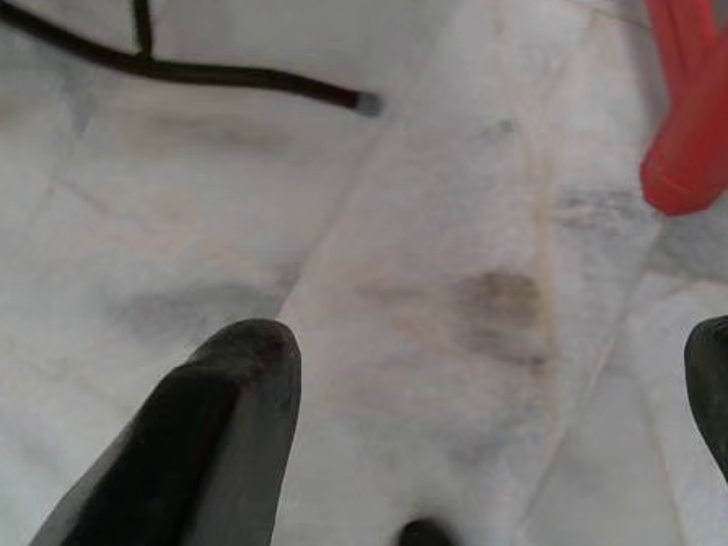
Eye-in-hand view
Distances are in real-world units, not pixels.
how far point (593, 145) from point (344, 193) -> 10.9 in.
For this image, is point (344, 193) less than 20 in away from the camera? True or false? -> False.
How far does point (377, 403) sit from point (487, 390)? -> 4.5 in.
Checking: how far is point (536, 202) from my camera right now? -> 27.6 in.
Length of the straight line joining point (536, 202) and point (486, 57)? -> 7.3 in.
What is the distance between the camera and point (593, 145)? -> 27.9 in.
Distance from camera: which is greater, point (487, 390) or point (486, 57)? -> Point (486, 57).
